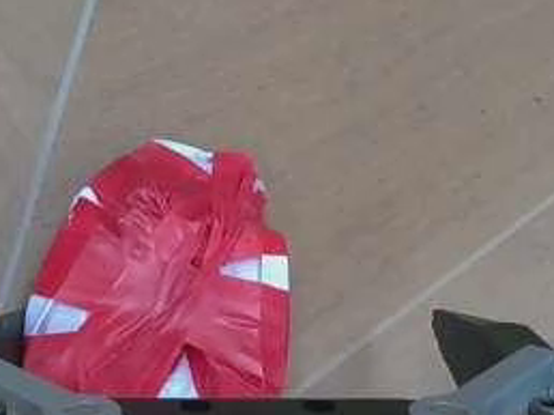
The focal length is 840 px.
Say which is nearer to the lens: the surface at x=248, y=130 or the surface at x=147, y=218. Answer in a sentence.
Measured from the camera, the closer of the surface at x=248, y=130 and the surface at x=147, y=218 is the surface at x=147, y=218.
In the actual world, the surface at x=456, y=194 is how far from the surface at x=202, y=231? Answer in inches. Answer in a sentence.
A straight line from the surface at x=456, y=194 to the surface at x=202, y=231 would be 4.9 in long.
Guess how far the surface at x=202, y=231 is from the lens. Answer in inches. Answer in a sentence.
The range from the camera to the surface at x=202, y=231 is 7.3 in.
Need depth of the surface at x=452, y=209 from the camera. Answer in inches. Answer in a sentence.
The range from the camera to the surface at x=452, y=209 is 11.0 in.
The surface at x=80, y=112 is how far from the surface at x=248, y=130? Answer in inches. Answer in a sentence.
The straight-line distance between the surface at x=248, y=130 and the surface at x=80, y=112 is 2.0 in.
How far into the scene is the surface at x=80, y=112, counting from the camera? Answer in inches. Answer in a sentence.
The surface at x=80, y=112 appears at a camera distance of 9.1 in.
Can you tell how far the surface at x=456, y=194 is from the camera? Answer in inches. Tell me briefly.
The surface at x=456, y=194 is at a depth of 11.2 in.
